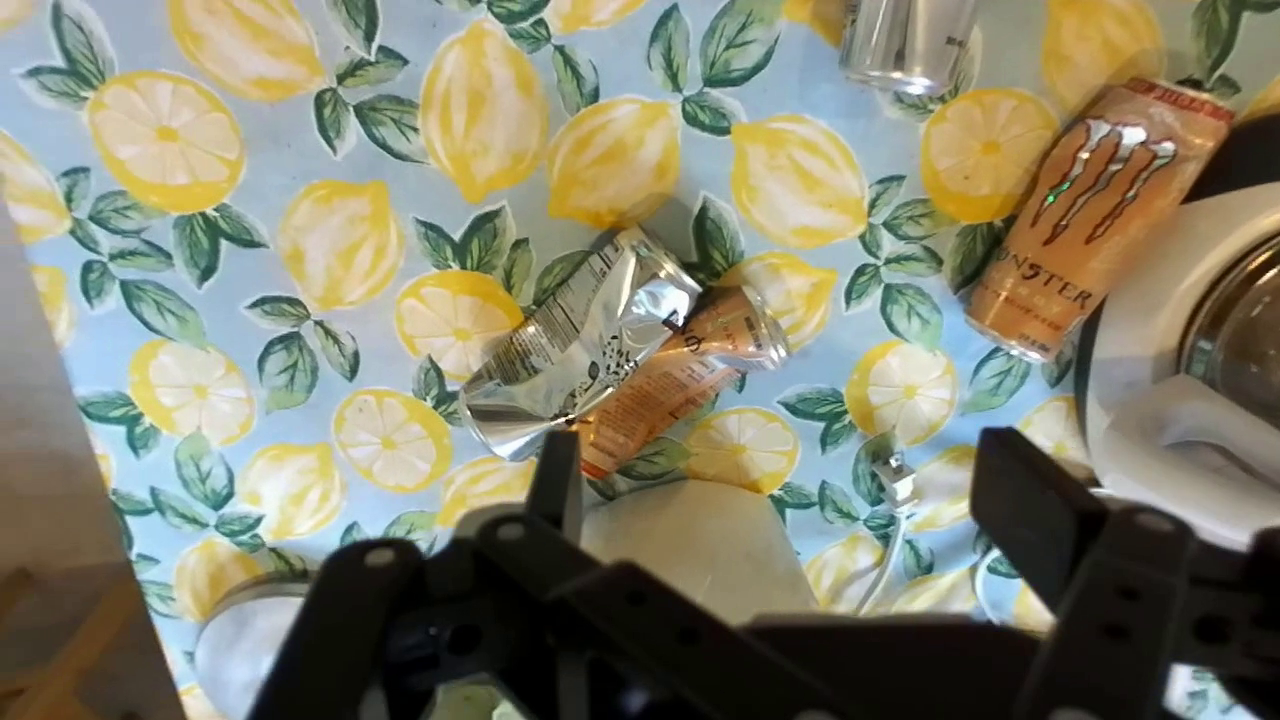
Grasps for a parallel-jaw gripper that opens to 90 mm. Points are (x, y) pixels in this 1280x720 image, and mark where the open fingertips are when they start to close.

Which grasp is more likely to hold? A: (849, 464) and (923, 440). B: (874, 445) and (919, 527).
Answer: B

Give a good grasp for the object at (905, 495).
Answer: [[869, 499], [922, 477]]

